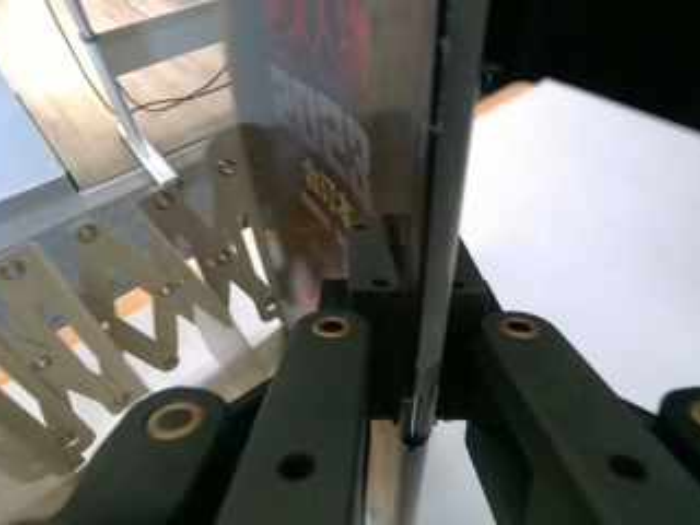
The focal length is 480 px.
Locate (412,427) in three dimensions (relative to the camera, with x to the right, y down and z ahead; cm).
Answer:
(1.1, 3.0, 8.5)

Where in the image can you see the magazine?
(418, 165)

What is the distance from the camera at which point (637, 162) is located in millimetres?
468

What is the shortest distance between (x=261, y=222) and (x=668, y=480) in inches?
10.09

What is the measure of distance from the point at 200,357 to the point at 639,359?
0.309m

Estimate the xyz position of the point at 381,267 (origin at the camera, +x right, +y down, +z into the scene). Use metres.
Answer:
(0.006, 0.001, 0.091)

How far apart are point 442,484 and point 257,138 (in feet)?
0.719

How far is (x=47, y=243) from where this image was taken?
1.460 m

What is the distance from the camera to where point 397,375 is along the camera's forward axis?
0.280ft

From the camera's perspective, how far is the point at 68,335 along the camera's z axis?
0.289 meters

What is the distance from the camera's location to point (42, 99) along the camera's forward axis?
2.146 meters

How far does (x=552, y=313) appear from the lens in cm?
35.2

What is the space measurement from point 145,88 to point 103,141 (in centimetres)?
45.1

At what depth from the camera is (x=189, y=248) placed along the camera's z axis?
273 millimetres

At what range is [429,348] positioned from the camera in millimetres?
75

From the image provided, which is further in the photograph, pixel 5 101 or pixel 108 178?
pixel 108 178

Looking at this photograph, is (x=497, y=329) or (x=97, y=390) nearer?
(x=497, y=329)

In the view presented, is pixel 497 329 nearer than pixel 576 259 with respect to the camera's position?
Yes
